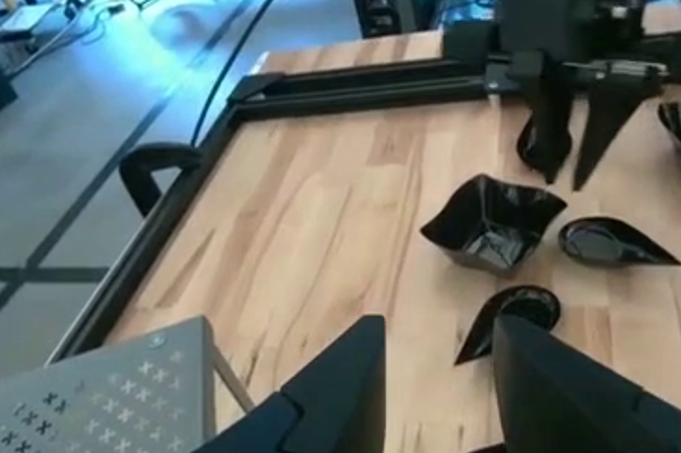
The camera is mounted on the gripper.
After a vertical flip of this frame, where would the squarish glossy black dish seen at (x=488, y=225) appear: right or left? Answer: right
If this photo were placed immediately to the left of another photo, would the squarish glossy black dish seen at (x=488, y=225) be closer to the join than to this photo's outer edge? Answer: yes
